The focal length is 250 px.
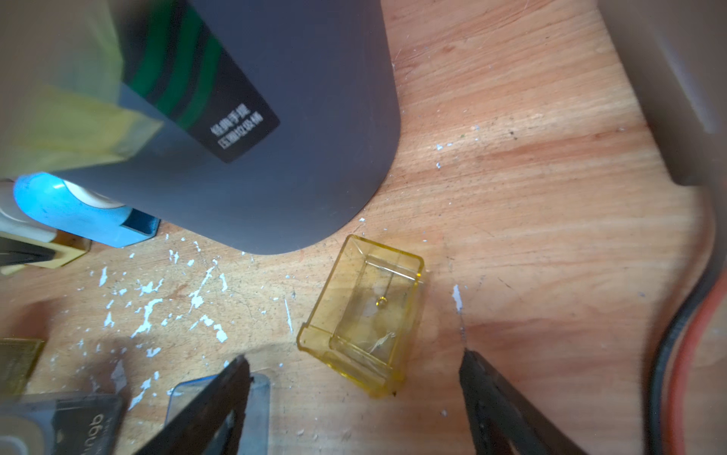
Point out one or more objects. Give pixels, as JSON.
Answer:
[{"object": "clear yellow pencil sharpener tray", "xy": [365, 319]}]

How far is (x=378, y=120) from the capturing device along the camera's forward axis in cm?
15.3

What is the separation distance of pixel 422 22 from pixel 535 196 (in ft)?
0.64

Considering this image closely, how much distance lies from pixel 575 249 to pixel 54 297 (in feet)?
1.53

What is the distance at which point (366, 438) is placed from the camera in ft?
0.41

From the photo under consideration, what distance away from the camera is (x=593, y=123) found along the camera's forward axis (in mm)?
148

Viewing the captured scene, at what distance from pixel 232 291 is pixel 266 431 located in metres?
0.09

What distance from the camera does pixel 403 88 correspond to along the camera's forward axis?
215mm

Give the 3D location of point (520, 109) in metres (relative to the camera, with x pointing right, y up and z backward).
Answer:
(0.110, 0.069, -0.169)

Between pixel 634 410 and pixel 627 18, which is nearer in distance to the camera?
pixel 634 410

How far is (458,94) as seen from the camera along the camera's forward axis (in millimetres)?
192

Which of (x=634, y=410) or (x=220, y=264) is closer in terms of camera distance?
(x=634, y=410)

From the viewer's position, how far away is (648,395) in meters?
0.10

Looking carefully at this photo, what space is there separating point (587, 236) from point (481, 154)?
0.07m

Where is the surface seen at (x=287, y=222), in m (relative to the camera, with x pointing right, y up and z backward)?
(-0.040, 0.000, -0.150)

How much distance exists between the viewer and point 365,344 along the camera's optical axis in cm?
14.4

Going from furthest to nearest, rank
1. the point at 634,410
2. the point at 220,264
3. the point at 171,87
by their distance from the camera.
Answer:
the point at 220,264 > the point at 634,410 > the point at 171,87

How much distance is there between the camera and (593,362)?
0.11m
